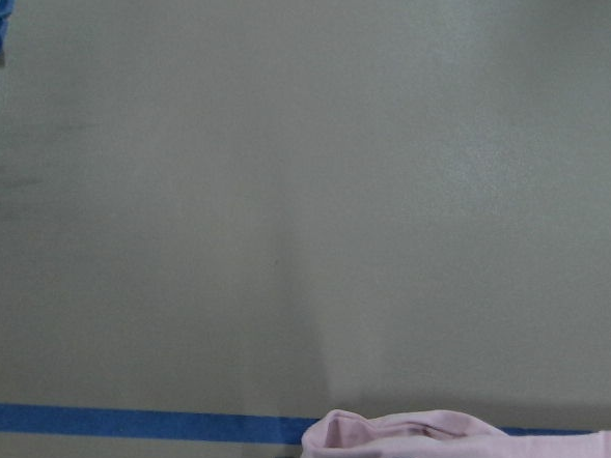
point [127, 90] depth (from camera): 8.6 inches.
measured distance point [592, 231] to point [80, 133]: 9.3 inches.
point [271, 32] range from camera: 9.2 inches.
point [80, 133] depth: 8.3 inches.
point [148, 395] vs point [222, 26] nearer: Point [148, 395].
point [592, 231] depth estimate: 8.7 inches.
